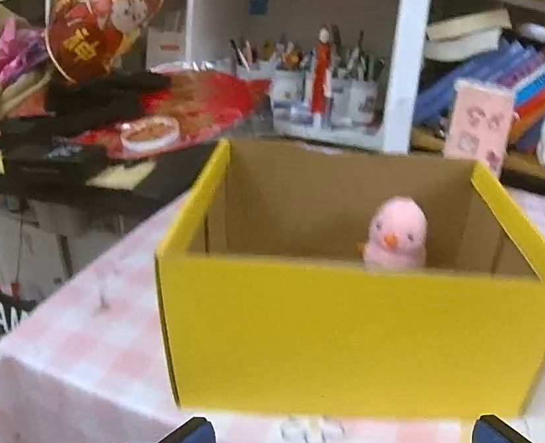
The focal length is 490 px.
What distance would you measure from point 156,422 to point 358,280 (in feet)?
0.550

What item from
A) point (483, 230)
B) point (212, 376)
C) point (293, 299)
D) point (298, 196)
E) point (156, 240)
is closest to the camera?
point (293, 299)

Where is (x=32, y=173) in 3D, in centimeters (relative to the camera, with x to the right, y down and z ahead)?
(-34.0, -7.9, 63.8)

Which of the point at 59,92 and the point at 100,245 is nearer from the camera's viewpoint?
the point at 59,92

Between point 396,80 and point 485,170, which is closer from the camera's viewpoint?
point 485,170

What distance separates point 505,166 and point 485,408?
0.545 meters

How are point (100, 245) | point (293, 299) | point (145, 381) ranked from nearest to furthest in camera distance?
point (293, 299), point (145, 381), point (100, 245)

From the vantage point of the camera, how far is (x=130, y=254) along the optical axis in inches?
19.21

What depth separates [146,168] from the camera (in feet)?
2.173

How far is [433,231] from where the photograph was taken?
18.26 inches

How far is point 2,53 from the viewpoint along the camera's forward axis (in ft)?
3.073

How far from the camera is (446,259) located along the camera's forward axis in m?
0.477

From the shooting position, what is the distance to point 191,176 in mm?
653

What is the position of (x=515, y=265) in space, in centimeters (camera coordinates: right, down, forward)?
(17.6, 2.8, 32.8)

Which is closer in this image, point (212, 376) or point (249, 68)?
point (212, 376)

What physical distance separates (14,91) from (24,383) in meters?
0.766

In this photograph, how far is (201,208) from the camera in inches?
13.30

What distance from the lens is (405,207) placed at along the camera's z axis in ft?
1.297

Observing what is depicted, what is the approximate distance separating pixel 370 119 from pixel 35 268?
98.7 cm

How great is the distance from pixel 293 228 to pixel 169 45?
0.657 meters

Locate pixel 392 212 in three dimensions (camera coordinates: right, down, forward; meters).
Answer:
(0.097, -0.009, 0.395)

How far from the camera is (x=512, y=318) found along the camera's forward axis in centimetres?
25.5

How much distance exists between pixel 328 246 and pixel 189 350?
0.747ft
